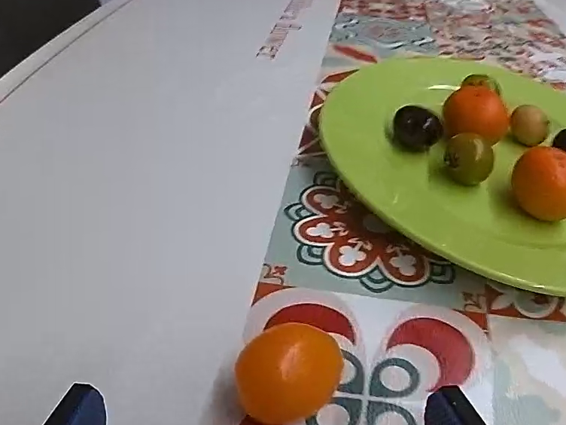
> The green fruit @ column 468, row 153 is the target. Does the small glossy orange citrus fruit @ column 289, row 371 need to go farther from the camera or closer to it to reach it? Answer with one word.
farther
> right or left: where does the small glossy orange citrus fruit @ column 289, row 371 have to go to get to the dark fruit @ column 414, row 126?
right
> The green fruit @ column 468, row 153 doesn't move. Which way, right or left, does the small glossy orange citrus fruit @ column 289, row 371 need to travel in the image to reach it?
right
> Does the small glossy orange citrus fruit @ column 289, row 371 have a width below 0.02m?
No
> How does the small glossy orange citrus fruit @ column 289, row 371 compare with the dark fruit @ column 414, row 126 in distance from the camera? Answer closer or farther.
closer
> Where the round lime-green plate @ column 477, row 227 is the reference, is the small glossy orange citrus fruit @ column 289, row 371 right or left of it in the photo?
left
